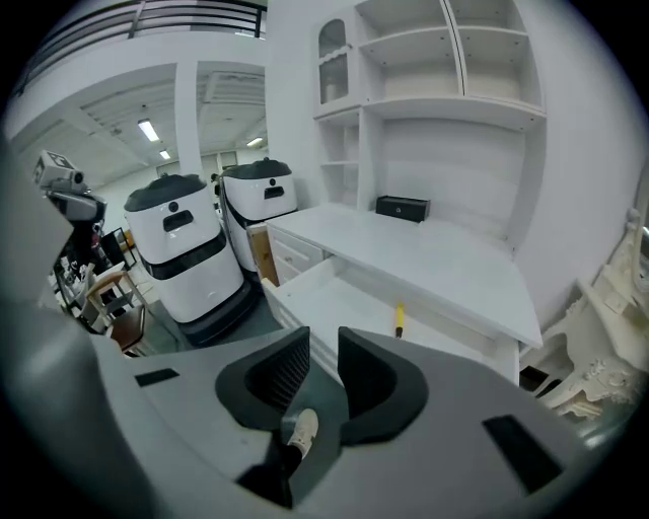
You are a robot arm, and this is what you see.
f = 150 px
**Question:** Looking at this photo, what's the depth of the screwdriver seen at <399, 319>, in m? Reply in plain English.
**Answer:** In this image, the depth of the screwdriver seen at <399, 319> is roughly 0.357 m.

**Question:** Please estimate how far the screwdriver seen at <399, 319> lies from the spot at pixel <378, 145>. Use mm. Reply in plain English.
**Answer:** The real-world distance between the screwdriver seen at <399, 319> and the spot at pixel <378, 145> is approximately 798 mm.

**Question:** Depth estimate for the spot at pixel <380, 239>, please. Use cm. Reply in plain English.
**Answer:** The z-distance from the camera to the spot at pixel <380, 239> is 48.1 cm.

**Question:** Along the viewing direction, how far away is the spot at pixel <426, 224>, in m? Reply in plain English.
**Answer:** The depth of the spot at pixel <426, 224> is 0.603 m.

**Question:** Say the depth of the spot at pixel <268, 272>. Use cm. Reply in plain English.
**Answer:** The camera sees the spot at pixel <268, 272> at a depth of 95.8 cm.

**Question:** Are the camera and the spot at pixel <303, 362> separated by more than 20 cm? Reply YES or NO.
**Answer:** NO

